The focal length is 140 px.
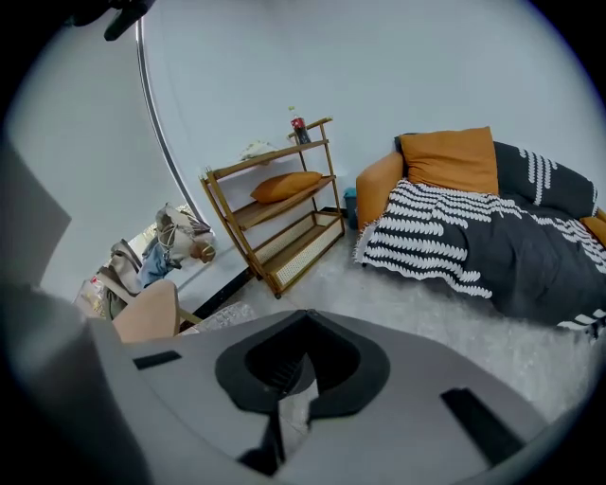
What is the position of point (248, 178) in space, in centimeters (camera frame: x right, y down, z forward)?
(-35.0, -38.2, 78.4)

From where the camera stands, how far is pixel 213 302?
30.57 inches

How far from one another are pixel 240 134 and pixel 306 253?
31.07 inches

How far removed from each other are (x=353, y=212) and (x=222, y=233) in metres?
0.893

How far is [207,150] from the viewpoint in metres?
0.558

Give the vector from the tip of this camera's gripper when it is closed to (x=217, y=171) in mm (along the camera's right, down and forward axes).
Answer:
(-297, -291, 304)

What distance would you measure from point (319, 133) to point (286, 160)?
0.396 metres

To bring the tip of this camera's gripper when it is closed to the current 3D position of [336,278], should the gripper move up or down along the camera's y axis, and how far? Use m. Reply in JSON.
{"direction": "down", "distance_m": 0.152}

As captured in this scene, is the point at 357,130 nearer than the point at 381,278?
No

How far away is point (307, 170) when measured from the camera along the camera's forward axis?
1013 mm

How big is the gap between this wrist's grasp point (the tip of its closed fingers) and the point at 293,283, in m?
0.738

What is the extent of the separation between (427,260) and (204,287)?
1.096m

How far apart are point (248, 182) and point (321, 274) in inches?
27.92

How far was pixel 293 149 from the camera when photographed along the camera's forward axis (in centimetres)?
58.8

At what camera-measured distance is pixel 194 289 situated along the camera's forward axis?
2.232 feet

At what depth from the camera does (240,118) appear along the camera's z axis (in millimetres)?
622

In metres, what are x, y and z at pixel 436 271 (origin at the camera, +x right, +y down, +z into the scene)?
(0.488, 0.110, 0.424)

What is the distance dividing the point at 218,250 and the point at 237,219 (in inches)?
9.60

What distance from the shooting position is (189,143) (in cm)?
48.5

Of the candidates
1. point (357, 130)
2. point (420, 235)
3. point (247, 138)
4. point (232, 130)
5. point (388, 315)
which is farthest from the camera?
point (357, 130)

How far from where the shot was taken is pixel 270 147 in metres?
0.513

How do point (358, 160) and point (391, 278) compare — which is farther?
point (358, 160)

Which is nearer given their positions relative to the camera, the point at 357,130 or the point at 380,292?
the point at 380,292

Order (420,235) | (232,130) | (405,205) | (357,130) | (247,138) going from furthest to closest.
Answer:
1. (357,130)
2. (247,138)
3. (232,130)
4. (405,205)
5. (420,235)

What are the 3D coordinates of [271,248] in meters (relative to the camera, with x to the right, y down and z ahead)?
(-0.251, 0.045, 0.988)

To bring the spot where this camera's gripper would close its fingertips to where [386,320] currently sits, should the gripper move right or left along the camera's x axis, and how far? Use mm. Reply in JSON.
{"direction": "right", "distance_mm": 354}

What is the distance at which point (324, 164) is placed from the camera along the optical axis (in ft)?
3.630
